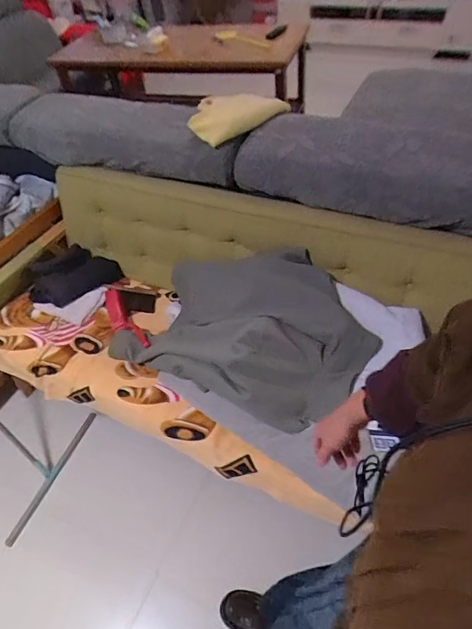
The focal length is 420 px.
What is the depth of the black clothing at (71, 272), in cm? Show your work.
Endpoints: (32, 301), (116, 262)
Actual size: about 34.9 cm
Apparent size = sqrt((116 - 32)^2 + (301 - 262)^2) = 93 px
Distance from the camera = focal length * actual size / apparent size = 420 * 34.9 / 93 = 157.6 cm
